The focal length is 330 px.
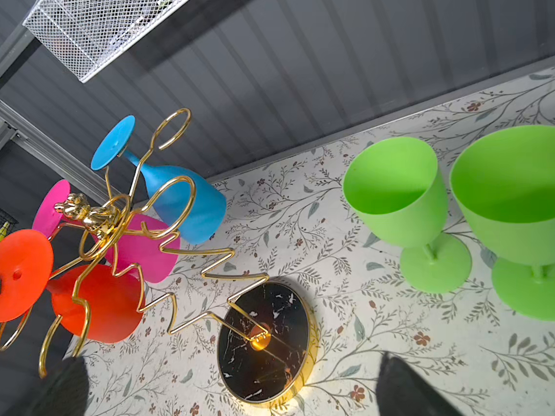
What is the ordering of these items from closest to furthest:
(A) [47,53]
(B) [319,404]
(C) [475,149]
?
(C) [475,149] → (B) [319,404] → (A) [47,53]

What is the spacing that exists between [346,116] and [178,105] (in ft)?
1.120

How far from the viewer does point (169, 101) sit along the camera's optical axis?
65.5 centimetres

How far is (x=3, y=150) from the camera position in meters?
0.736

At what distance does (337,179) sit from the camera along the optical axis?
576 millimetres

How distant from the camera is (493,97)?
502mm

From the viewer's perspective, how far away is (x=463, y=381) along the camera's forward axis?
0.353 metres

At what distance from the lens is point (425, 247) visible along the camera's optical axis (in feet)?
1.369

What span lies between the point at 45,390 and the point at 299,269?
1.500ft

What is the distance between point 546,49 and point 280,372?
557 millimetres

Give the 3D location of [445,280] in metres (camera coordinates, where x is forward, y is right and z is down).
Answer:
(0.406, 0.187, 0.076)

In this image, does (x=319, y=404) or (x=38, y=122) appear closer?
(x=319, y=404)

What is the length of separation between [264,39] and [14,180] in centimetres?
70.4

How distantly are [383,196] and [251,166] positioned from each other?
409 millimetres

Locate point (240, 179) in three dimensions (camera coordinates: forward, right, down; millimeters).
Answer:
(731, -87, -61)

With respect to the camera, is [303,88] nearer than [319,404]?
No

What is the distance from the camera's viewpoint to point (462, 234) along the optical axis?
426 mm

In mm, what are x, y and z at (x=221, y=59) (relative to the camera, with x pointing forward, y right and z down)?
(569, -103, -248)

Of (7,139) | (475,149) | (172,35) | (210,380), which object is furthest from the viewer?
(7,139)

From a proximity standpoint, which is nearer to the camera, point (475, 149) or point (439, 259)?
point (475, 149)

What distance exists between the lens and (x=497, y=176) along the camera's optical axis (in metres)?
0.300

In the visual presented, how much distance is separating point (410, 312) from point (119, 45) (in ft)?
1.620

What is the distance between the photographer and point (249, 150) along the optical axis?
2.437 ft
